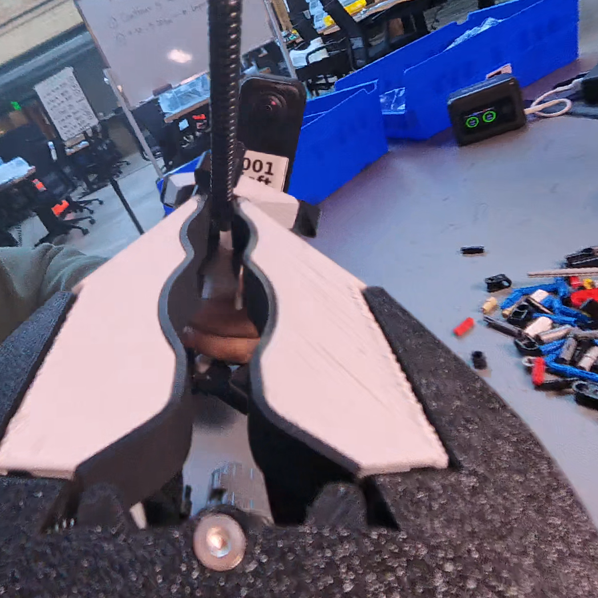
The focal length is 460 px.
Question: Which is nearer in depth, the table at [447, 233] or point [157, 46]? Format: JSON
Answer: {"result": "table at [447, 233]"}

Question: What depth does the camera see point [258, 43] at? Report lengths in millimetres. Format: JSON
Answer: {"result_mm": 2377}

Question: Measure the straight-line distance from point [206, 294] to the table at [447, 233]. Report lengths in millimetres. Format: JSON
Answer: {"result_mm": 259}

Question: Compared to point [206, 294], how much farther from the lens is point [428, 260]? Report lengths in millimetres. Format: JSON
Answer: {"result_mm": 153}

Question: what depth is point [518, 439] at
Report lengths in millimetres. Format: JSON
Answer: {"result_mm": 76}

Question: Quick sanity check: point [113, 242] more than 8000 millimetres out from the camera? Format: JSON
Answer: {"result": false}

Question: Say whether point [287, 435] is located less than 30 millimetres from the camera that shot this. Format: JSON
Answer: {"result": false}

